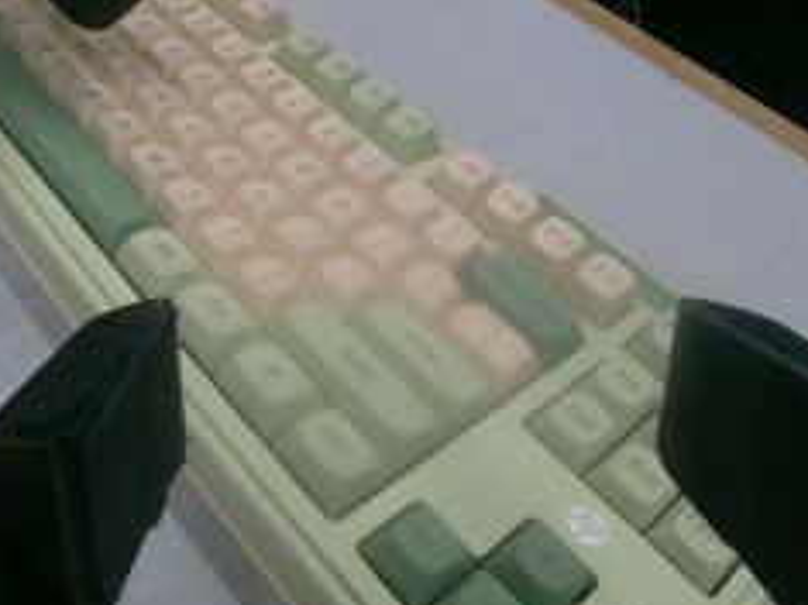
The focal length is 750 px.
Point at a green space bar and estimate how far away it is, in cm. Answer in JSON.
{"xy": [115, 214], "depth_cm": 20.0}
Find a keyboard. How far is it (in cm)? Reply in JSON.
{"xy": [428, 331], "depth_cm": 19.6}
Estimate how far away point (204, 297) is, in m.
0.19
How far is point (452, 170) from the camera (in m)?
0.24
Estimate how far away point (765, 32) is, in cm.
162.4
